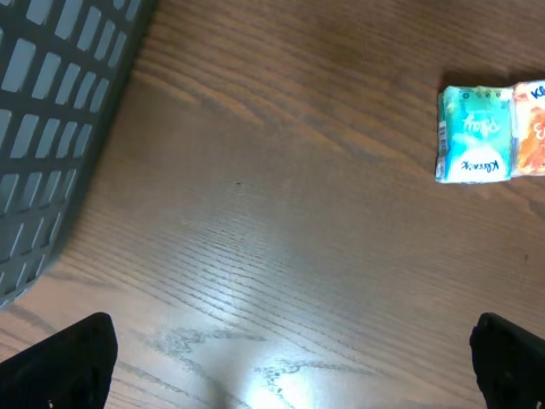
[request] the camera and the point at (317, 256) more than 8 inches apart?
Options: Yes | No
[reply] Yes
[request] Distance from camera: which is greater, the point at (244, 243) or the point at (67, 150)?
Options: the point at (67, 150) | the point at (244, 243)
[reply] the point at (244, 243)
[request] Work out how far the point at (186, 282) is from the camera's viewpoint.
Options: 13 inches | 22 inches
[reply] 13 inches
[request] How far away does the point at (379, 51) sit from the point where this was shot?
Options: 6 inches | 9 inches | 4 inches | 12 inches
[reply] 12 inches
